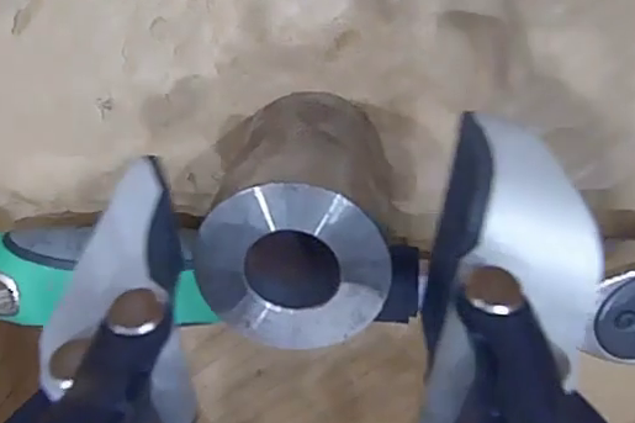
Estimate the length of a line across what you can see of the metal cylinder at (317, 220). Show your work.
Real size ~ 3.0 cm
Endpoints: (205, 220), (381, 220)
Size in the image = 381 - 205 = 176 px
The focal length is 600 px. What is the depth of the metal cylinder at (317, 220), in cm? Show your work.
Distance from the camera = focal length * real size / size in the image = 600 * 3.0 / 176 = 10.2 cm
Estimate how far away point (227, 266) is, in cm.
10.7
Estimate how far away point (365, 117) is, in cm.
15.0
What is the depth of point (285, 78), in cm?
15.2
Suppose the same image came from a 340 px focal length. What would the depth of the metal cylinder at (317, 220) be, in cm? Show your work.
Distance from the camera = focal length * real size / size in the image = 340 * 3.0 / 176 = 5.8 cm
